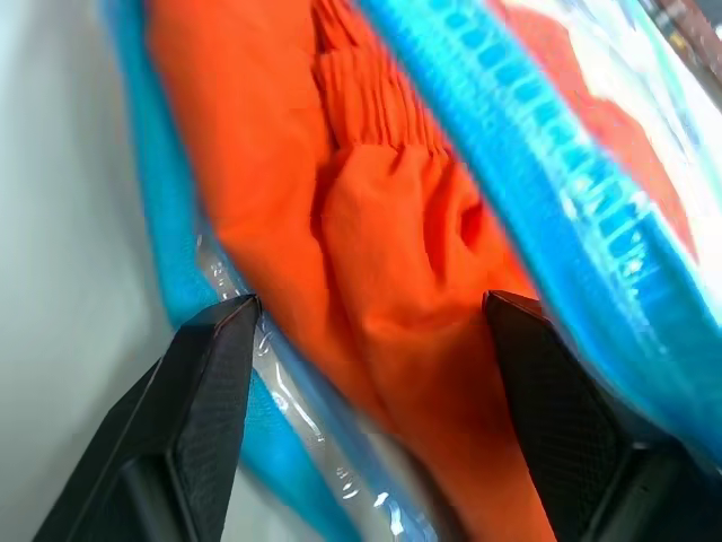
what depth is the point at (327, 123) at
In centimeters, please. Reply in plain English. Relative to the camera, the point at (327, 123) sits at a depth of 11.4 cm.
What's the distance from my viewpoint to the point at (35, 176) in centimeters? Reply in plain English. From where the picture was taken, the point at (35, 176) is about 9.8 cm away.
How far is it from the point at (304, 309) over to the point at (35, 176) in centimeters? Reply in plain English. Straight-line distance, the point at (304, 309) to the point at (35, 176): 6.7 cm.
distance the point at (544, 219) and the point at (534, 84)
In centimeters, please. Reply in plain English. Measured point to point, the point at (544, 219) and the point at (534, 84) are 2.6 cm apart.
